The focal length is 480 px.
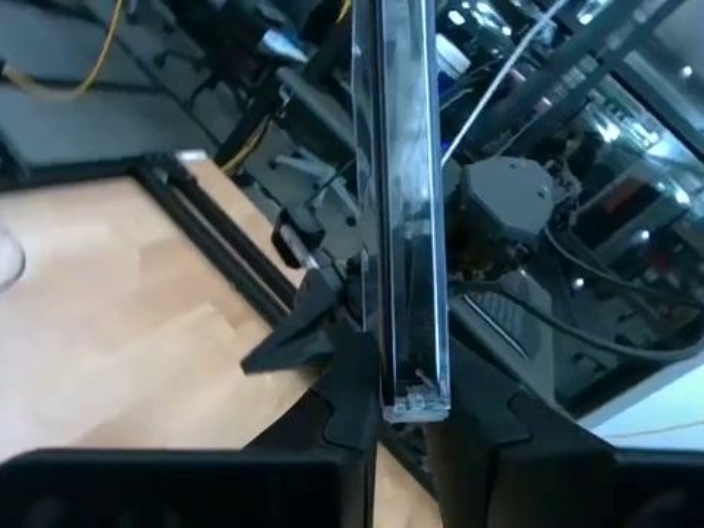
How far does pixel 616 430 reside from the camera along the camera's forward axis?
3.169 meters

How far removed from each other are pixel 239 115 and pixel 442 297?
3271mm

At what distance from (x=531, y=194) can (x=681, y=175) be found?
3.400 meters

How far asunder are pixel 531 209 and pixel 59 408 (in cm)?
39.0

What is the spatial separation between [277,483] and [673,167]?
373.2 cm

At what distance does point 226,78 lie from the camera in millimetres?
3104

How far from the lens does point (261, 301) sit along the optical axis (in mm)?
602

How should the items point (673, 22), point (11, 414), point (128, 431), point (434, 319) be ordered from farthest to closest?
1. point (673, 22)
2. point (128, 431)
3. point (11, 414)
4. point (434, 319)

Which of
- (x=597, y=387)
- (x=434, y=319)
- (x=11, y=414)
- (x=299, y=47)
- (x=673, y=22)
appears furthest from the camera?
(x=597, y=387)

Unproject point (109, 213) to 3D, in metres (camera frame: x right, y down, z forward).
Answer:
(-0.281, -0.059, 0.538)

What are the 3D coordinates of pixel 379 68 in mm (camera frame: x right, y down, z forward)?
(5, -34, 83)

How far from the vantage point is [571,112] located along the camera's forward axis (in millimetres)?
3128

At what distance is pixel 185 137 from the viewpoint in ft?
8.257

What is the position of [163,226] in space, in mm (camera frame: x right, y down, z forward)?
(-237, -47, 589)

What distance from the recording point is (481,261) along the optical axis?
0.326 metres

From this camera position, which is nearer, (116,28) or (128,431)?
(128,431)

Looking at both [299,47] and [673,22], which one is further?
[673,22]

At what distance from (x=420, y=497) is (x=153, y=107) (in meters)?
2.505

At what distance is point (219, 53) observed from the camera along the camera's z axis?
10.353ft

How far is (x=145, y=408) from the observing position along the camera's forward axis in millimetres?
412

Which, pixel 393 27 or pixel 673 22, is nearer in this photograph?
pixel 393 27

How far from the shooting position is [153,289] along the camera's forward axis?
0.510 m

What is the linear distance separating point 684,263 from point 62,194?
3.631 meters
